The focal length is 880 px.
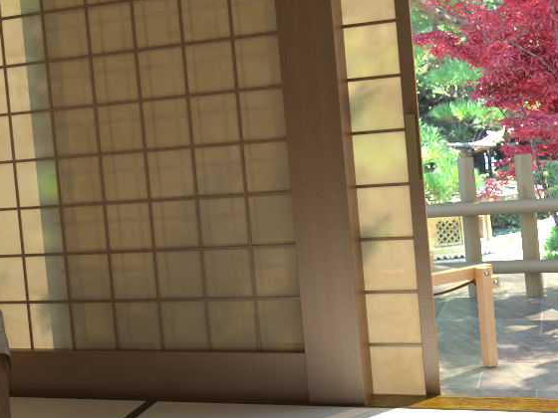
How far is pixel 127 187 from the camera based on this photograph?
14.4ft

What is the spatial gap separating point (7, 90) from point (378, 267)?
2114 mm

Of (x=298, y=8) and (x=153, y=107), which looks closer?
(x=298, y=8)

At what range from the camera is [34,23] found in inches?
175

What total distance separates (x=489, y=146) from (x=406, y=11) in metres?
6.20

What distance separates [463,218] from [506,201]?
0.36m

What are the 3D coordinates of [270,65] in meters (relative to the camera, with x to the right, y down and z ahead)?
(-0.04, -0.67, 4.10)

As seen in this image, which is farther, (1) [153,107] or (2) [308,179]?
(1) [153,107]

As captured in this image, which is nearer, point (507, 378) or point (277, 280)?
point (277, 280)

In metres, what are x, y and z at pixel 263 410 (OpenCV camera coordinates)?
(-0.07, 0.92, 4.09)

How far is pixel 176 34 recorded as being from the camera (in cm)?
422

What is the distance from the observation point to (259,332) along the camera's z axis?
4.28m

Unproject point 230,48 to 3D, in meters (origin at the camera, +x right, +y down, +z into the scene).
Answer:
(-0.23, -0.76, 4.15)

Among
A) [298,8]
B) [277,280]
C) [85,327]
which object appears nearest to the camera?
[298,8]

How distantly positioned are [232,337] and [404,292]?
86 centimetres

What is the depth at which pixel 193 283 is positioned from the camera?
436 cm

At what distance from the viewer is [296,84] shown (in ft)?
13.1

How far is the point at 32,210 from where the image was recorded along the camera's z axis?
4579 millimetres

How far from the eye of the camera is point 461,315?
6086mm

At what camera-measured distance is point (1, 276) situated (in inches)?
184

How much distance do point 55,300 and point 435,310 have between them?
9.36 feet

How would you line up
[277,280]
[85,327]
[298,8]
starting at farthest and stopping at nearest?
[85,327]
[277,280]
[298,8]

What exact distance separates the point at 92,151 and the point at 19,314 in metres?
0.99
